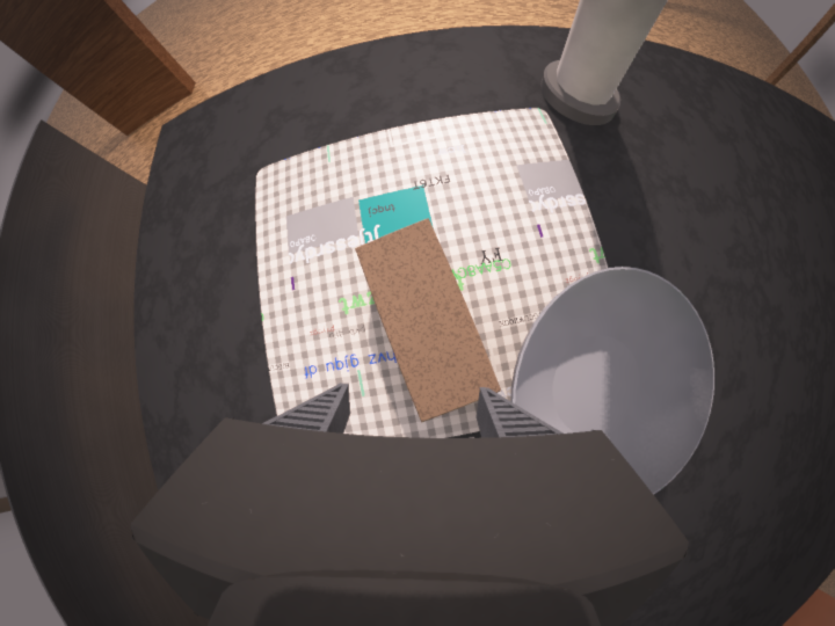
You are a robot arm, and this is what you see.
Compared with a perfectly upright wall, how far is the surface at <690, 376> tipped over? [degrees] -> Around 30°.
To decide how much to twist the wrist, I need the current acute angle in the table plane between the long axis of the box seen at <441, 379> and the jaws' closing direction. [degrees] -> Around 67°.
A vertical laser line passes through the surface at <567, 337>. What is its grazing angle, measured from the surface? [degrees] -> Around 61°.
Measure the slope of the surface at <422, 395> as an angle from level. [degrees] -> Around 0°.
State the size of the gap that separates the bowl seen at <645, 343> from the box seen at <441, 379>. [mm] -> Around 7 mm.
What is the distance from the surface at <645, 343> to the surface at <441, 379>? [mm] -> Around 181 mm.
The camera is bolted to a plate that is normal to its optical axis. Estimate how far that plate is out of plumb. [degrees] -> Around 81°.
